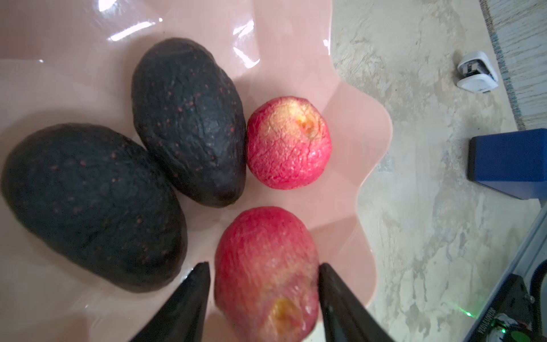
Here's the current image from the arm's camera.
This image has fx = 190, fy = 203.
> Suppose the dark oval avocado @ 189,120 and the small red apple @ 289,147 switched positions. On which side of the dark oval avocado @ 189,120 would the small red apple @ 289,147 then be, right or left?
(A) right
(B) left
(B)
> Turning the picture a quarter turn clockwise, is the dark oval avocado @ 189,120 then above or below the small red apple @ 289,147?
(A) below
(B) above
(B)
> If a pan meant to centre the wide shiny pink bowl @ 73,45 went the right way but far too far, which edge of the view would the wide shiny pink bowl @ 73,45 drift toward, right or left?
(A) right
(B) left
(A)
